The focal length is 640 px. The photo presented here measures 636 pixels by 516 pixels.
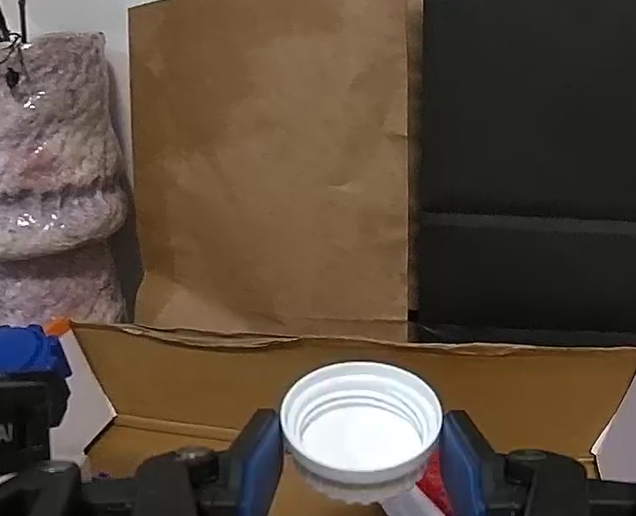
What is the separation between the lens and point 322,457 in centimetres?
13.4

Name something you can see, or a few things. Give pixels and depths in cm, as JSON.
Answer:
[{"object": "white threaded cap", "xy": [361, 424], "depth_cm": 14.3}]

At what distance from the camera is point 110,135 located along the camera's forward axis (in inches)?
17.13

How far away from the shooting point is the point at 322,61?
37.2 cm

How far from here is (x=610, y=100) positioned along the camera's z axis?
295mm

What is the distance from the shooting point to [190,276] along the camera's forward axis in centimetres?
43.9

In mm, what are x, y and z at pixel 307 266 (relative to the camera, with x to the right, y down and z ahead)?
(-7, 5, 393)

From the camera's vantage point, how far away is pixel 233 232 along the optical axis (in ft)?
1.341

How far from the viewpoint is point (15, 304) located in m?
0.423

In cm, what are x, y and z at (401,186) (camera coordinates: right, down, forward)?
(4.9, -4.2, 37.4)

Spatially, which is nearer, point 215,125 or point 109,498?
point 109,498

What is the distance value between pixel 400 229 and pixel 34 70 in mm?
254

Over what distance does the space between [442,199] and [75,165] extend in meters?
0.240

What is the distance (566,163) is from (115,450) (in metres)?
0.293

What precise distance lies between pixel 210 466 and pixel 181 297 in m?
0.349

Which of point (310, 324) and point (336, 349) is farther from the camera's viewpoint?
point (310, 324)

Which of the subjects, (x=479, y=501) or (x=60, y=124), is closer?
(x=479, y=501)

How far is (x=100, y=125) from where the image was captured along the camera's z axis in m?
0.420
